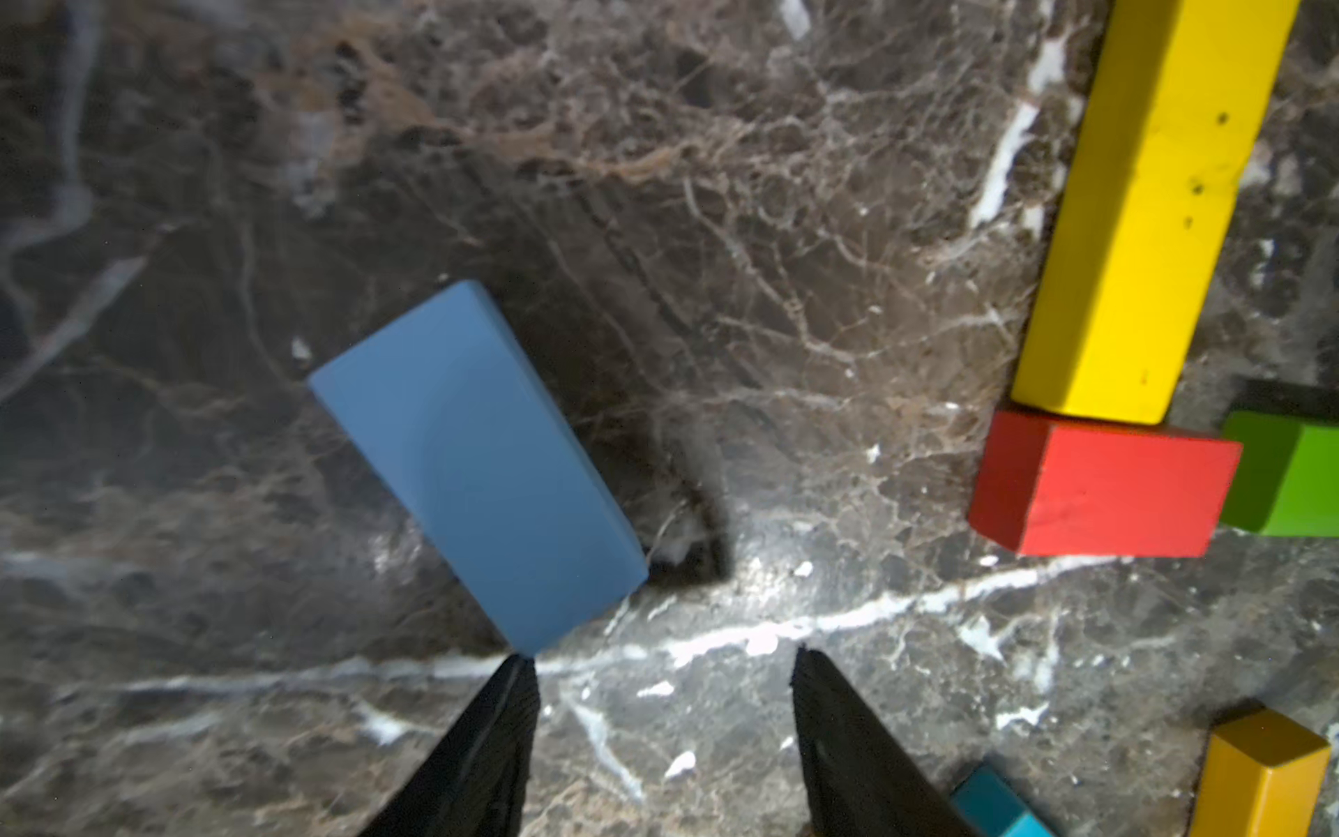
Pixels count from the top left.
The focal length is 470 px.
Which is nearest the camera out of the blue block located at (434, 393) and the red block located at (1081, 486)?
Answer: The blue block, it seems.
How big is the blue block located at (434, 393) along its longest side? In metres, please.
Answer: My estimate is 0.059 metres.
Does the blue block located at (434, 393) measure less than 0.017 metres from side to side? Return a boolean.
Answer: false
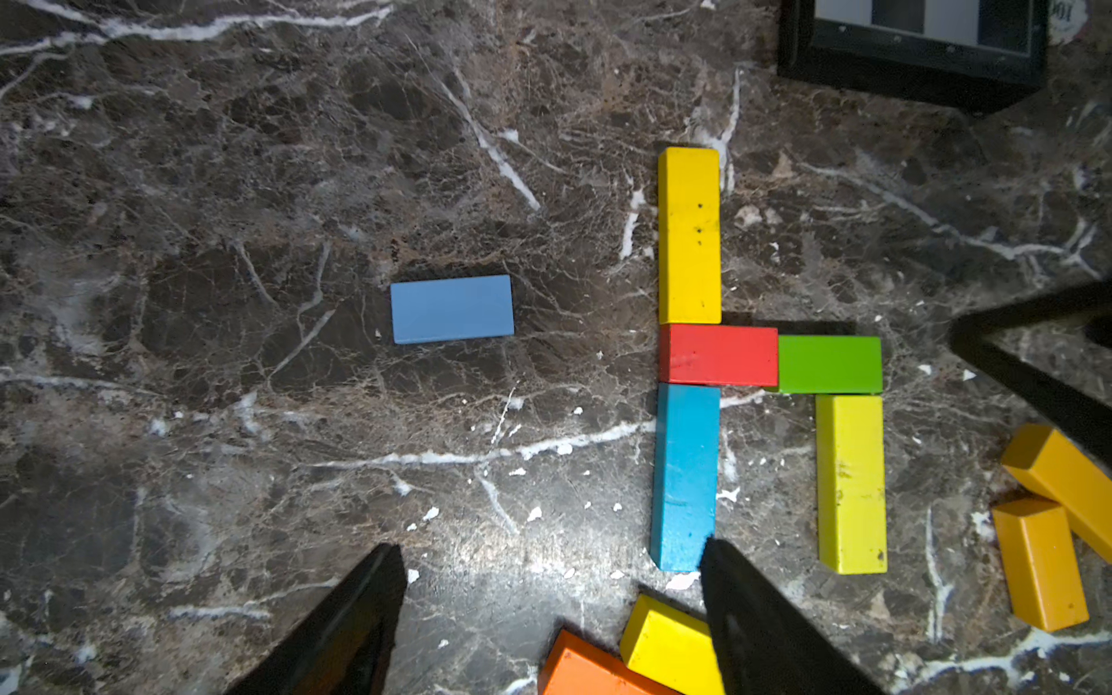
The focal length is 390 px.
How big is the short green block located at (824, 363) along its longest side? In metres, please.
Answer: My estimate is 0.058 metres.
